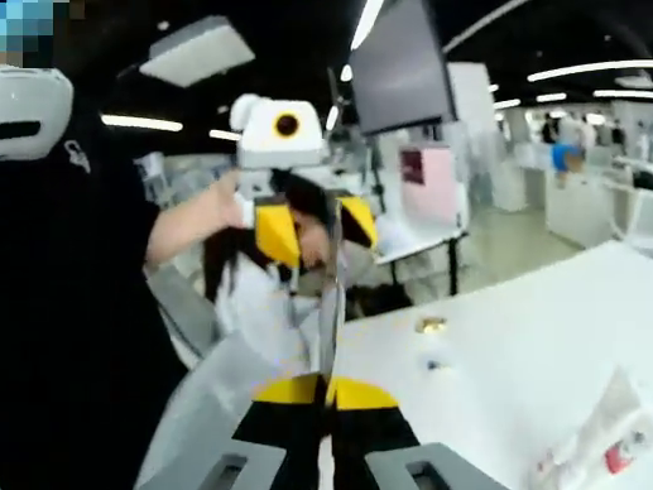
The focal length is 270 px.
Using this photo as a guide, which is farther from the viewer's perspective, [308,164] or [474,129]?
[474,129]

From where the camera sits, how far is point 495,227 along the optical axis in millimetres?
2872

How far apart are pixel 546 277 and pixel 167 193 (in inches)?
219.70

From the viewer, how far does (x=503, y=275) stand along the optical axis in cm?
193.5

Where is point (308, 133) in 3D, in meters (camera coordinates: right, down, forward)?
(-0.016, -0.102, 0.230)

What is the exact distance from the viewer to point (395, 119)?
69.4 centimetres

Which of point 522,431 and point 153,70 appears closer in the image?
point 522,431

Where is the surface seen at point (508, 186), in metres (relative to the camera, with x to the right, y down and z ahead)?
(2.498, -0.829, 3.028)

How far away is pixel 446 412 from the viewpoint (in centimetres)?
33.7

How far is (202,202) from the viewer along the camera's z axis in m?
0.313

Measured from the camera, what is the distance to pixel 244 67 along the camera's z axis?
3.144 metres

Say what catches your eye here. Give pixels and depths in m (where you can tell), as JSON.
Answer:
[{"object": "tube", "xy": [591, 448]}, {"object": "thin sheet", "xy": [331, 303]}, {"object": "table", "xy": [503, 354], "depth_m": 0.405}]

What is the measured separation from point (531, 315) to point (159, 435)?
2.405 ft

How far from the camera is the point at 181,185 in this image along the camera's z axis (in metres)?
4.680

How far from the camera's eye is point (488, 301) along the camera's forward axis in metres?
0.575

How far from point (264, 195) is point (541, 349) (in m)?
0.554

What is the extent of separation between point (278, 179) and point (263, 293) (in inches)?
21.43

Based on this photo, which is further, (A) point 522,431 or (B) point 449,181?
(B) point 449,181
